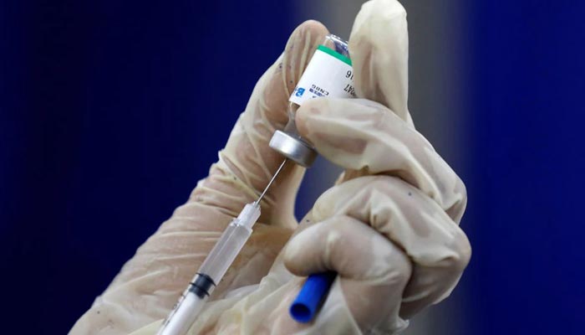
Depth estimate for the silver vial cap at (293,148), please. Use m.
about 0.229 m
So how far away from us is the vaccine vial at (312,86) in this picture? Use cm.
about 22.5 cm
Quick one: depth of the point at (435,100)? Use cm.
about 33.0 cm
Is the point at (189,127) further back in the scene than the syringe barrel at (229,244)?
yes
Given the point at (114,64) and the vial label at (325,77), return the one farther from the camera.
the point at (114,64)
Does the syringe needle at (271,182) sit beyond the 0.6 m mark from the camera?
no
